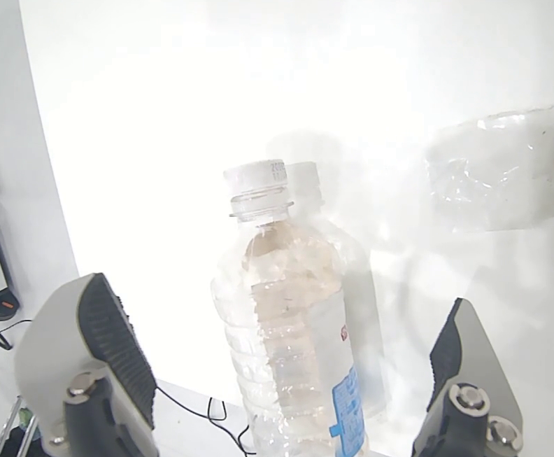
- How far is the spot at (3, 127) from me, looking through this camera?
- 1.29 m from the camera.
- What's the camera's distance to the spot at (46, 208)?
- Around 1.30 m.
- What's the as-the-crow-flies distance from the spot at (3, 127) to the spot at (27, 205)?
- Approximately 0.30 m.
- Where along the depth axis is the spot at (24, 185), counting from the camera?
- Approximately 1.32 m.
